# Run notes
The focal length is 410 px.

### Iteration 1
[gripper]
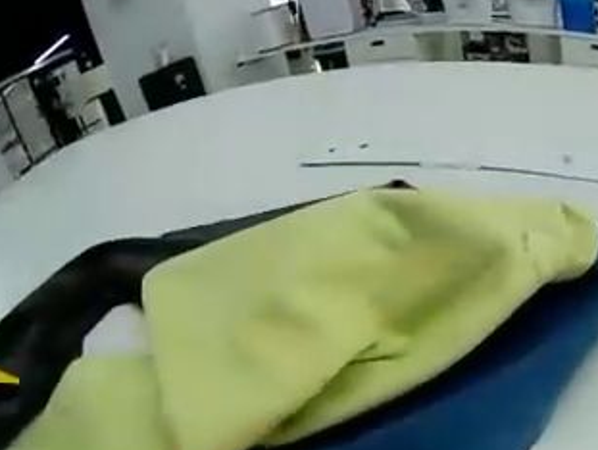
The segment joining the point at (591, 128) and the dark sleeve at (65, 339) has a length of 55.4 centimeters.
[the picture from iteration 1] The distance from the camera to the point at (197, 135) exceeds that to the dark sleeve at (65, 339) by 45.7 centimeters.
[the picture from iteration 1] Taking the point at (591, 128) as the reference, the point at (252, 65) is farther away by 230.7 centimeters.

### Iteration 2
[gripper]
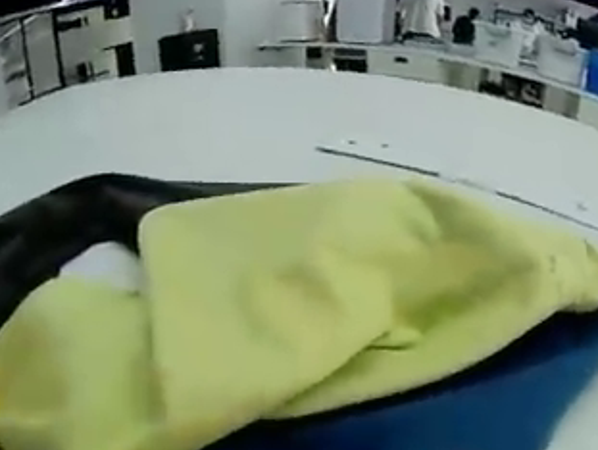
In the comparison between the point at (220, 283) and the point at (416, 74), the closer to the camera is the point at (220, 283).
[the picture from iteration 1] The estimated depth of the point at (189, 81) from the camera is 245.9 centimeters.
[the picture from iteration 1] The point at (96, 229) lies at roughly 44.8 centimeters from the camera.
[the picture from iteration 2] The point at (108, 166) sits 41.4 centimeters from the camera.
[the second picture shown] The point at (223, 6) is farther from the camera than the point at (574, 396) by 220.6 centimeters.
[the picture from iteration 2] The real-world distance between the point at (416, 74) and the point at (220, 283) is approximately 217.6 centimeters.
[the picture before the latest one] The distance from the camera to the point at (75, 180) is 79.4 centimeters.
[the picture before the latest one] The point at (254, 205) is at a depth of 36.4 centimeters.
